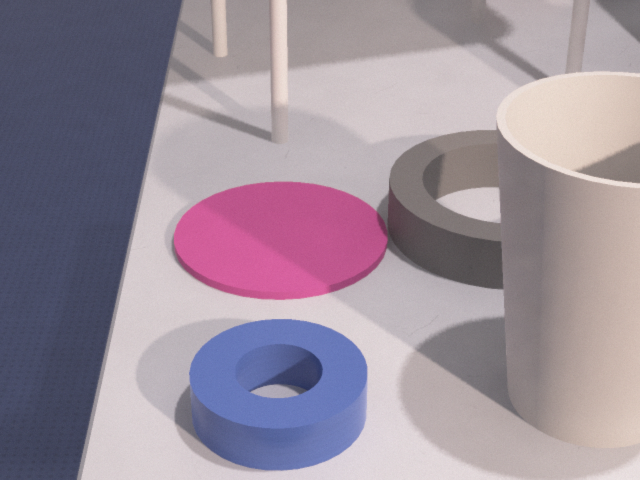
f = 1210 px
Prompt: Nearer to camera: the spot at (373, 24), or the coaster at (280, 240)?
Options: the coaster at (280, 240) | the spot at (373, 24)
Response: the coaster at (280, 240)

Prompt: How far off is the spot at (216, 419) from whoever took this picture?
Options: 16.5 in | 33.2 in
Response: 16.5 in

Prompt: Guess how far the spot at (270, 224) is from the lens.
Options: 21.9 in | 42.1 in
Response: 21.9 in

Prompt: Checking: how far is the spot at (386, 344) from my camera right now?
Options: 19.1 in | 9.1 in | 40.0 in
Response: 19.1 in

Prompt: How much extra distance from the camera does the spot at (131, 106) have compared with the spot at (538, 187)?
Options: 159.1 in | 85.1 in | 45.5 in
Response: 85.1 in

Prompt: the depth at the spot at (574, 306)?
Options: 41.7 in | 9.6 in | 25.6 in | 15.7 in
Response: 15.7 in

